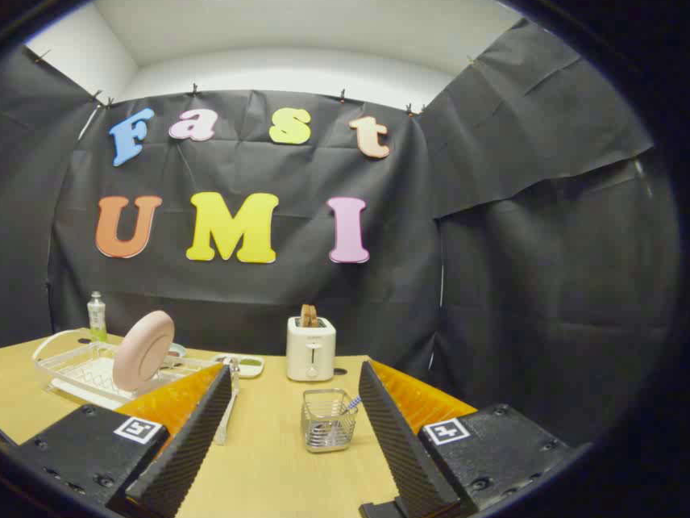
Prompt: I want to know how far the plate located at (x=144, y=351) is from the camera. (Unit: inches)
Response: Depth: 12.4 in.

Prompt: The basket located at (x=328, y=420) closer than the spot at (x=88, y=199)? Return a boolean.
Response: true

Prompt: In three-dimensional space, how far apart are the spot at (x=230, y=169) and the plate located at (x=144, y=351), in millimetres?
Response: It's about 901 mm.

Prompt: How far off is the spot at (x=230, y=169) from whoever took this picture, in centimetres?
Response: The depth is 95.2 cm.

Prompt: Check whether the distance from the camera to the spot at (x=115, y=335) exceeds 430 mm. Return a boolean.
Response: true

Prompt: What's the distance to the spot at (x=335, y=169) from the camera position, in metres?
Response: Roughly 1.093 m.

